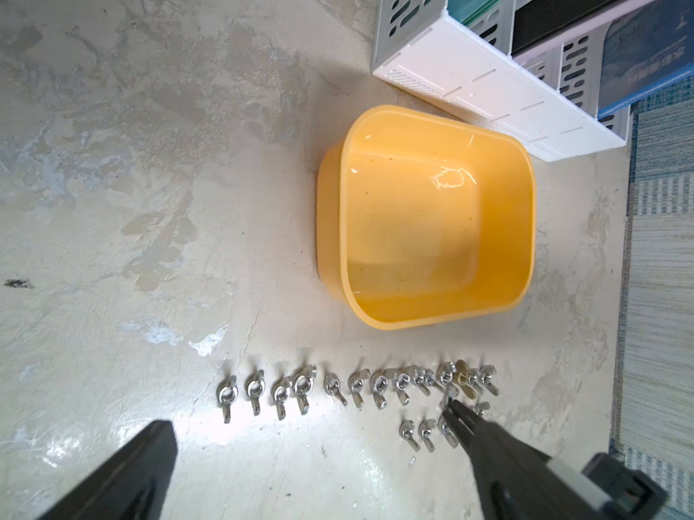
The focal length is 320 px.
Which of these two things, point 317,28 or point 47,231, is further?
point 317,28

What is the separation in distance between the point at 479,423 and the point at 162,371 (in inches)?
8.59

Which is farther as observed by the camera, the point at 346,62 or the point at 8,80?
the point at 346,62

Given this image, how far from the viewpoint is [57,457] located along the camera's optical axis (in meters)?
0.192

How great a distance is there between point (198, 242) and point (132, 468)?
0.189m

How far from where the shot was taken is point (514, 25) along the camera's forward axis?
295 mm

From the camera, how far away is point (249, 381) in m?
0.259

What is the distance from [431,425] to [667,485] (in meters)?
0.594

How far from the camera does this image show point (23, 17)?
177mm

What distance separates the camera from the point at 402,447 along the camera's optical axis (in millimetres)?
353

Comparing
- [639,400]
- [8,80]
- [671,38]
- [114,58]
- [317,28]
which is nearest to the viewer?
[8,80]

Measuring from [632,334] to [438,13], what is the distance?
0.728 metres

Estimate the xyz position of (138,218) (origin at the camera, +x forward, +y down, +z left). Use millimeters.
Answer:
(215, -27, 148)

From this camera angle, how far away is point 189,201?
0.233 metres

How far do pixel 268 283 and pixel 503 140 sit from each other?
26.1 cm

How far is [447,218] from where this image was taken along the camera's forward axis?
0.372 m

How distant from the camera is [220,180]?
244mm

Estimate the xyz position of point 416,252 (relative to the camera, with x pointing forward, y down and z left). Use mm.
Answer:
(350, -7, -74)

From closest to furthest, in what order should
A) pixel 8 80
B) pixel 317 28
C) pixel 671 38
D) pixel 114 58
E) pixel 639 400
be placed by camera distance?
pixel 8 80, pixel 114 58, pixel 317 28, pixel 671 38, pixel 639 400

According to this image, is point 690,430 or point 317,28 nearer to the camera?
point 317,28

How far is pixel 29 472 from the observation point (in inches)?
7.27

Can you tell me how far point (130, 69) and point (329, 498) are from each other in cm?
37.6

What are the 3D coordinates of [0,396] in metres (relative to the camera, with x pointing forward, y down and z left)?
(0.177, 0.078, 0.209)
